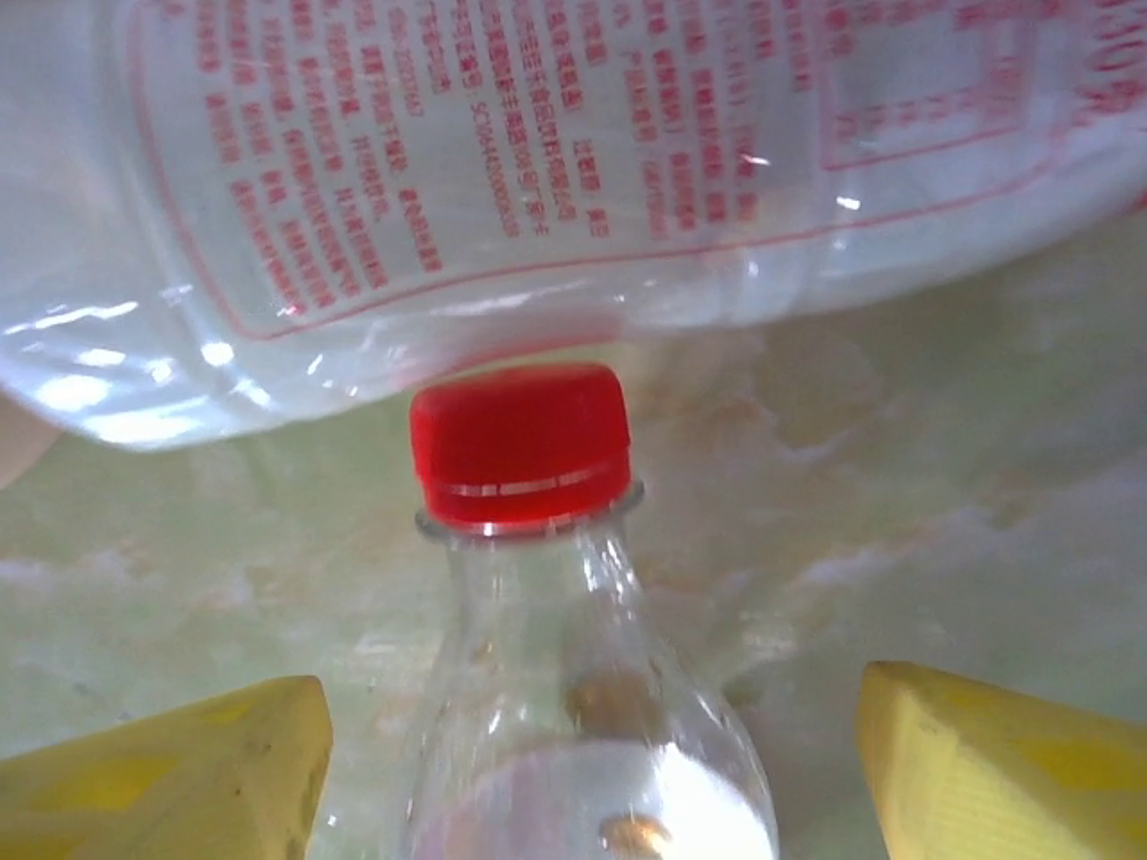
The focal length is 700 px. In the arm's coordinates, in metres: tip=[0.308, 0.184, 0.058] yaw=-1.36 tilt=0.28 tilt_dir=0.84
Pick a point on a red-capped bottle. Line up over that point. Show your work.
Red-capped bottle: at (570, 742)
Spot straight below the gripper: (625, 577)
Error right in the picture ≈ -0.005 m
Error up in the picture ≈ -0.015 m
Picture right, in the arm's axes = (cos(yaw), sin(yaw)) = (cos(-1.36), sin(-1.36)) = (0.209, -0.978)
Picture up, in the arm's axes = (-sin(yaw), cos(yaw)) = (0.978, 0.209)
Move = error right · picture right + error up · picture up = -0.005 · (0.209, -0.978) + (-0.015) · (0.978, 0.209) = (-0.016, 0.002) m
New position = tip + move = (0.308, 0.184) + (-0.016, 0.002) = (0.292, 0.186) m
Length of the move = √((-0.016)² + 0.002²) = 0.016 m
Lined up before the move (within 0.02 m)? 0.016 < 0.02, so yes
